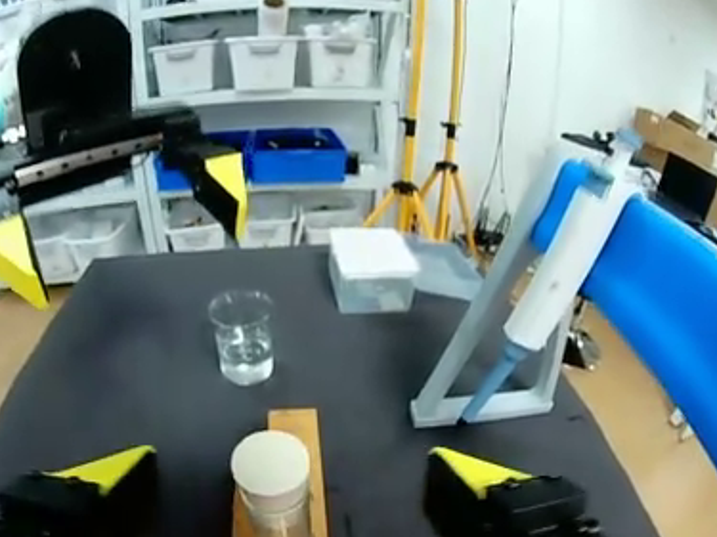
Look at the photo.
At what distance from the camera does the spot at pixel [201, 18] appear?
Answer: About 166.7cm
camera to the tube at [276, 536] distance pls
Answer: About 10.4cm
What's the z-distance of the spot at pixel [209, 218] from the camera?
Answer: About 196.8cm
